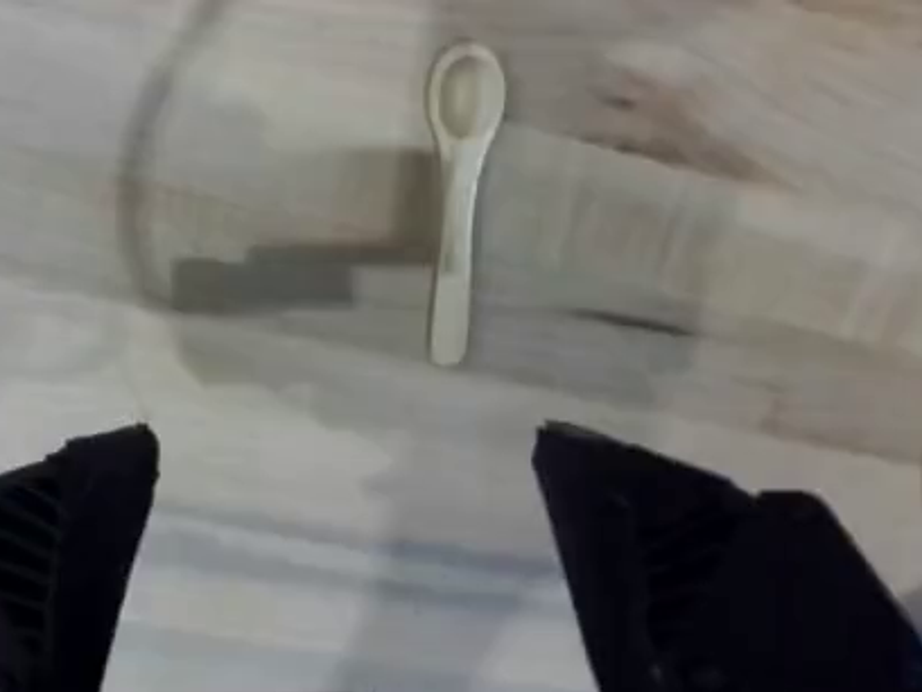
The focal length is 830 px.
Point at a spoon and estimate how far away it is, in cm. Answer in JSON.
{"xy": [457, 193], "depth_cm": 28.8}
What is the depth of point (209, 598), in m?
0.360
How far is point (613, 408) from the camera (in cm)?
32.8
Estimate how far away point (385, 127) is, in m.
0.281
